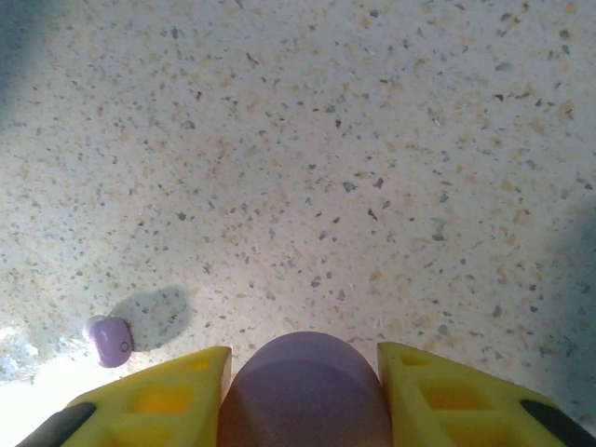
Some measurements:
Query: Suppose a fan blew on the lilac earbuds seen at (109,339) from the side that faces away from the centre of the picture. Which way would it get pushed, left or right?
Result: right
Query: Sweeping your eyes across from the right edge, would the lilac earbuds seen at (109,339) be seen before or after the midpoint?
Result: after
